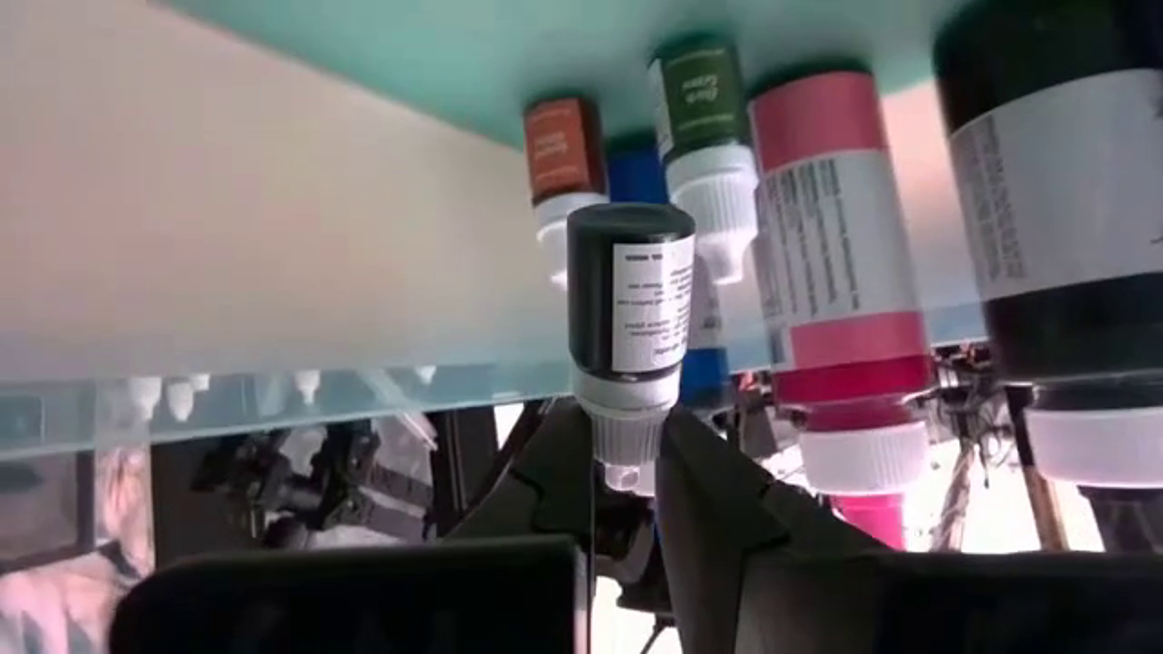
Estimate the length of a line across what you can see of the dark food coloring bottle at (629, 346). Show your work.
Actual span ≈ 1.7 cm
Edges: (569, 346), (685, 346)
Span in the image = 685 − 569 = 116 px
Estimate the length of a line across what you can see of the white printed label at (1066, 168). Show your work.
Actual span ≈ 3.6 cm
Edges: (1053, 88), (1085, 281)
Span in the image = √((1085 − 1053)² + (281 − 88)²) = 196 px
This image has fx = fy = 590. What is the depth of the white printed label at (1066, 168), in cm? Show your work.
Depth = focal length × actual span ÷ span in the image = 590 × 3.6 ÷ 196 = 10.8 cm
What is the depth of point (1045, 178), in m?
0.11
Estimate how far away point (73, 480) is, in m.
1.39
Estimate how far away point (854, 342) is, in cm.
12.3
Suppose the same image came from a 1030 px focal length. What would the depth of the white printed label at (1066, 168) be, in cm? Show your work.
Depth = focal length × actual span ÷ span in the image = 1030 × 3.6 ÷ 196 = 18.9 cm
